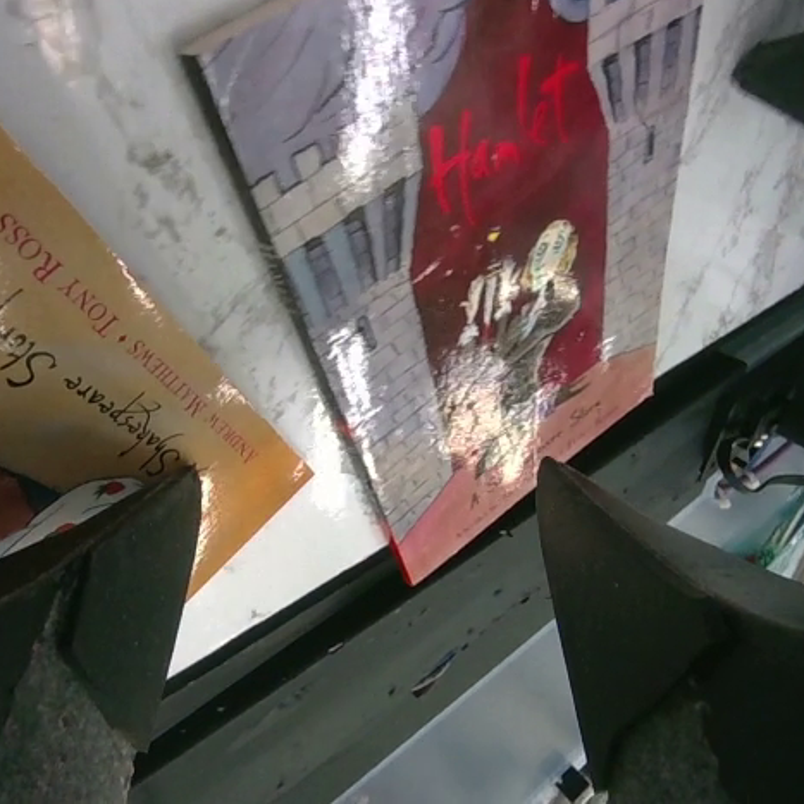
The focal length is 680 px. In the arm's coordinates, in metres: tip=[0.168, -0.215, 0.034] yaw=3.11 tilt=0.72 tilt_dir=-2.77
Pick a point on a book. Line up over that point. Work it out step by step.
Book: pixel (451, 148)
Going straight down, the gripper lands at: (290, 414)
Error right in the picture: about 0.041 m
Error up in the picture: about 0.059 m
Picture right, in the arm's axes = (cos(yaw), sin(yaw)) = (cos(3.11), sin(3.11)) = (-1.000, 0.032)
Picture up, in the arm's axes = (-sin(yaw), cos(yaw)) = (-0.032, -1.000)
Move = error right * picture right + error up * picture up = 0.041 * (-1.000, 0.032) + 0.059 * (-0.032, -1.000) = (-0.043, -0.058) m
Target = tip + move = (0.168, -0.215) + (-0.043, -0.058) = (0.125, -0.273) m
Distance to move = sqrt((-0.043)^2 + (-0.058)^2) = 0.072 m
Lined up before moving (within 0.02 m)? 0.072 >= 0.02, so no
